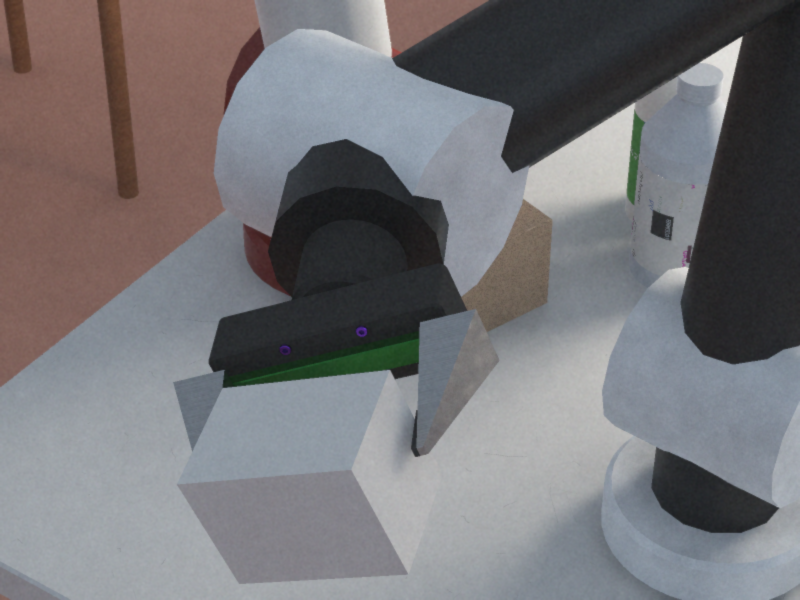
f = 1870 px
Question: Width of the block at pixel <312, 479> greater than 17 cm?
Answer: Nope.

Question: Tell me the distance from the viewpoint to the bottle at pixel <675, 174>. No need to be exact.
Answer: Approx. 125 cm.

